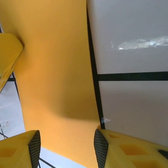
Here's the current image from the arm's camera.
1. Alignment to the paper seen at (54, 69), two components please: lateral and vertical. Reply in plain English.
That's 0.4 inches to the left and 1.5 inches up.
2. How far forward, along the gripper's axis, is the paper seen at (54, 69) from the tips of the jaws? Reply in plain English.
About 1.1 inches.
